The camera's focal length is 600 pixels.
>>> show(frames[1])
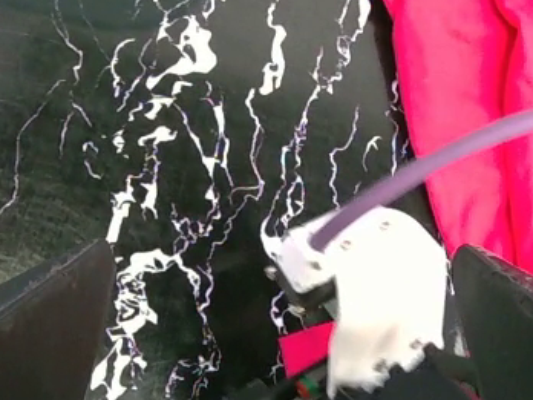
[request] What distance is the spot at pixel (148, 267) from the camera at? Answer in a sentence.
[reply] The depth is 14.0 inches.
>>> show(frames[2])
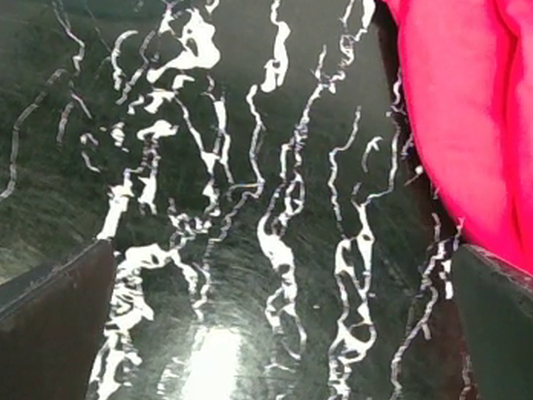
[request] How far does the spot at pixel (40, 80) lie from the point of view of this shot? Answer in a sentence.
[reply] I'd estimate 13.8 inches.
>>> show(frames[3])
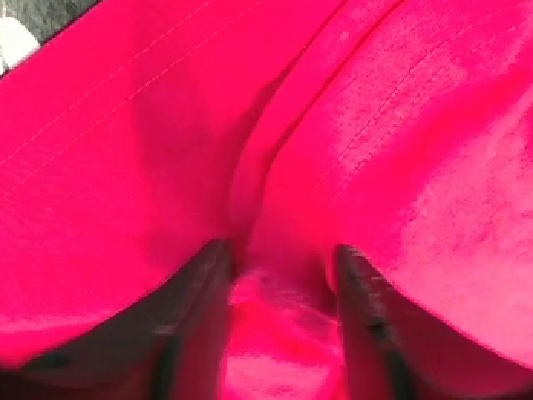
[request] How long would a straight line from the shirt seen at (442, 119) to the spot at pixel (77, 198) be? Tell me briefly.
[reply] Estimated: 3.6 inches.
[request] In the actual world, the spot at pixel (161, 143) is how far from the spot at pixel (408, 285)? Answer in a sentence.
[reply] I'd say 3.2 inches.
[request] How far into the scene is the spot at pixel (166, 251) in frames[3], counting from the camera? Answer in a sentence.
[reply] I'd say 6.2 inches.
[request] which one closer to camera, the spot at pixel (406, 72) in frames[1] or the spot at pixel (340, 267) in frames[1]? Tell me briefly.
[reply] The spot at pixel (340, 267) in frames[1], I think.
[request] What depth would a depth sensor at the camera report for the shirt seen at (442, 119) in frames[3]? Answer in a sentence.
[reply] The camera is 5.9 inches from the shirt seen at (442, 119) in frames[3].
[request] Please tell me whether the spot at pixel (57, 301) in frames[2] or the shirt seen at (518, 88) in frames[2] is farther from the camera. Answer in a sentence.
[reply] The shirt seen at (518, 88) in frames[2] sits farther back.
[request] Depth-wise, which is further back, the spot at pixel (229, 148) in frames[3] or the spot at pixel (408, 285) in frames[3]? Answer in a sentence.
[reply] The spot at pixel (408, 285) in frames[3] is further.
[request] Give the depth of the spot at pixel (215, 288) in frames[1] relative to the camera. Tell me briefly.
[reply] Somewhere near 14.3 inches.
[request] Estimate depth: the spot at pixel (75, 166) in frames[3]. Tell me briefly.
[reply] Approximately 5.6 inches.
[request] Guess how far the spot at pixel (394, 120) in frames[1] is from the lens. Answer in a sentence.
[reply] I'd estimate 16.5 inches.
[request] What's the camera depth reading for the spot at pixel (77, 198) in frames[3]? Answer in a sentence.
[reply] Its depth is about 5.8 inches.
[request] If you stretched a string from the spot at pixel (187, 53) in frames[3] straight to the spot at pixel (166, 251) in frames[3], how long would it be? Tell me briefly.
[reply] Best guess: 2.1 inches.
